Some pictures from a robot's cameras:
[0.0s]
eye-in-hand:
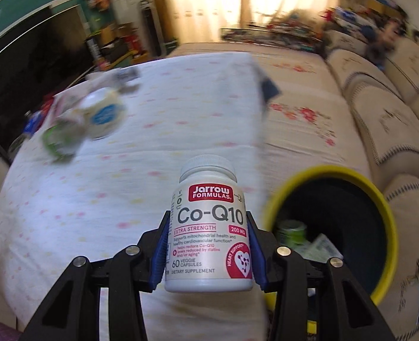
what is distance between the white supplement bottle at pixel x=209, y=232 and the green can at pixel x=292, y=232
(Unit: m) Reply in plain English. The distance separating the white supplement bottle at pixel x=209, y=232 and the green can at pixel x=292, y=232 is roughly 0.275 m.
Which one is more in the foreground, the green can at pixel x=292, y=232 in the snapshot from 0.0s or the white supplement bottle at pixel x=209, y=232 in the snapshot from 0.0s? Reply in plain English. From the camera's viewpoint, the closer of the green can at pixel x=292, y=232 in the snapshot from 0.0s and the white supplement bottle at pixel x=209, y=232 in the snapshot from 0.0s is the white supplement bottle.
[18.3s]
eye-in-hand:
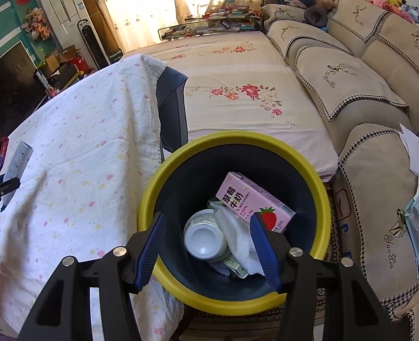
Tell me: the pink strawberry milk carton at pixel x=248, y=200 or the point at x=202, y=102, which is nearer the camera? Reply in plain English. Of the pink strawberry milk carton at pixel x=248, y=200 and the point at x=202, y=102, the camera is closer to the pink strawberry milk carton at pixel x=248, y=200.
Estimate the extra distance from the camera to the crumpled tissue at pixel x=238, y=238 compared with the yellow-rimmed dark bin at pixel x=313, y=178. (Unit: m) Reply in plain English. Seen from the camera, the crumpled tissue at pixel x=238, y=238 lies further off than the yellow-rimmed dark bin at pixel x=313, y=178 by about 0.052 m.
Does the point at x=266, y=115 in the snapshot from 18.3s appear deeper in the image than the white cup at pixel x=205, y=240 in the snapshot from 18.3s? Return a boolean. true
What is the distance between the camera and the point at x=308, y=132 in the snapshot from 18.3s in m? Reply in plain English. The estimated depth of the point at x=308, y=132 in the snapshot from 18.3s from the camera is 0.823 m.
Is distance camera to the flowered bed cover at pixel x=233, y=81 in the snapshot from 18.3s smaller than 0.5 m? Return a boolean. false
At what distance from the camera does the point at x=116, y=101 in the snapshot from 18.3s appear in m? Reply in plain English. The depth of the point at x=116, y=101 in the snapshot from 18.3s is 0.257 m.
